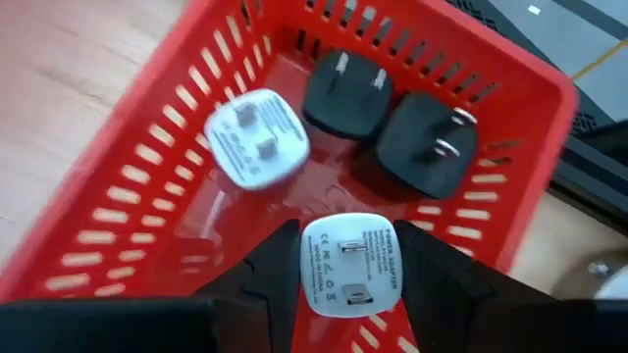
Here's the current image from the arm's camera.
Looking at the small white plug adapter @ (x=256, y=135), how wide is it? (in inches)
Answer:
1.2
